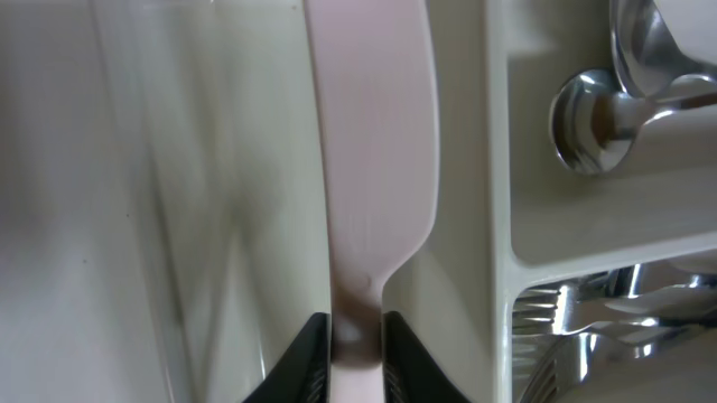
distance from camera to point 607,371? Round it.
16 centimetres.
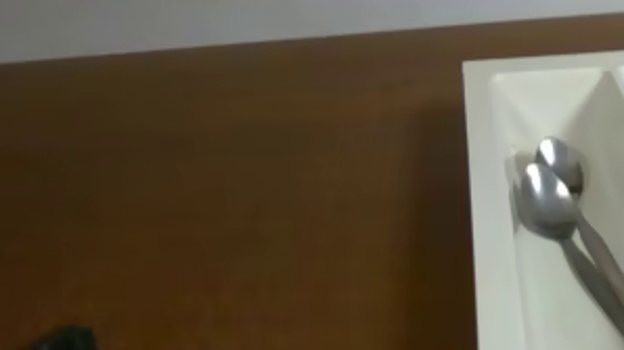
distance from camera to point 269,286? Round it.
37 centimetres.
